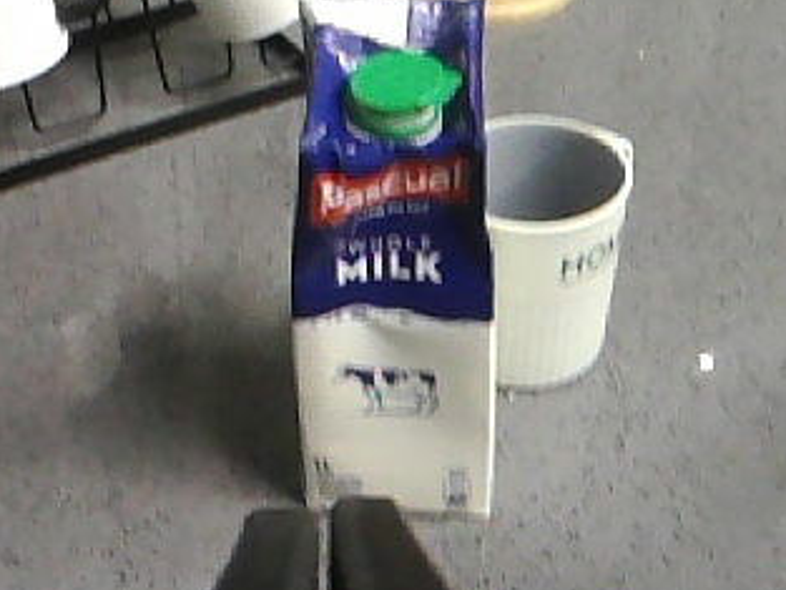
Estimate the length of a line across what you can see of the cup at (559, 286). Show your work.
Physical size ≈ 11.7 cm
Endpoints: (559, 116), (559, 382)
Apparent size = 382 - 116 = 266 px
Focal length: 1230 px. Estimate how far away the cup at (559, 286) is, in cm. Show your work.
Distance = focal length · physical size / apparent size = 1230 · 11.7 / 266 = 54.1 cm
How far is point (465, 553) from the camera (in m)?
0.479
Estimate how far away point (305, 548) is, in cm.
10.6
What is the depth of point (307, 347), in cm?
44.1
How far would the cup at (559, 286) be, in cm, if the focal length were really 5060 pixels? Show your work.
Distance = focal length · physical size / apparent size = 5060 · 11.7 / 266 = 222.6 cm
